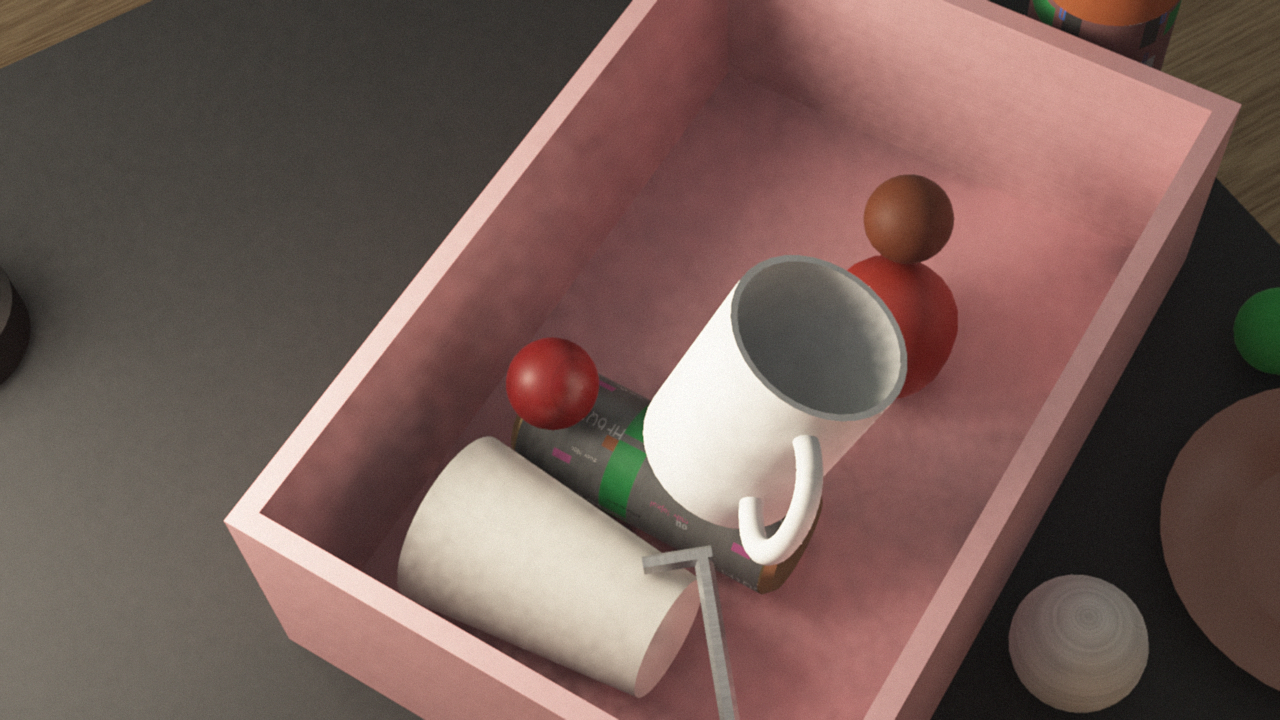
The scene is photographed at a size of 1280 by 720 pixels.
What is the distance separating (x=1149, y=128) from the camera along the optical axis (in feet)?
2.724

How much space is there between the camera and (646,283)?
90.9 cm

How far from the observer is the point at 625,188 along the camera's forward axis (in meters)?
0.917

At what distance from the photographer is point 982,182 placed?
92.8 centimetres

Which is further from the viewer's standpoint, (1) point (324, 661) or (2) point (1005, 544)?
(1) point (324, 661)

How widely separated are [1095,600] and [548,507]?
22.6 centimetres

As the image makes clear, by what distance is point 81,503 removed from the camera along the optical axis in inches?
34.11

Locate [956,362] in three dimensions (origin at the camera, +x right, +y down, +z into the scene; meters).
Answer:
(0.149, 0.001, 0.878)

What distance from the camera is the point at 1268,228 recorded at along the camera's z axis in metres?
1.626

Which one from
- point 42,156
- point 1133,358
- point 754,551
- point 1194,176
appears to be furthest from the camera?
point 42,156

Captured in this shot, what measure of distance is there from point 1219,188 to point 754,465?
33.7cm

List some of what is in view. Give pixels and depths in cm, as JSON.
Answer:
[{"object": "cup", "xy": [544, 571], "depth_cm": 75.7}]

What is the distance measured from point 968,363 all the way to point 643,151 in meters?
0.189

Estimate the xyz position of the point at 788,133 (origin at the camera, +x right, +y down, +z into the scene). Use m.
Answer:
(0.076, -0.116, 0.951)

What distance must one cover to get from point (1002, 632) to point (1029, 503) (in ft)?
0.268

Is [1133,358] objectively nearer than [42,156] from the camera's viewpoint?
Yes

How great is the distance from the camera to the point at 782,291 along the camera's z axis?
751 mm

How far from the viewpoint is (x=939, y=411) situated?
2.838ft
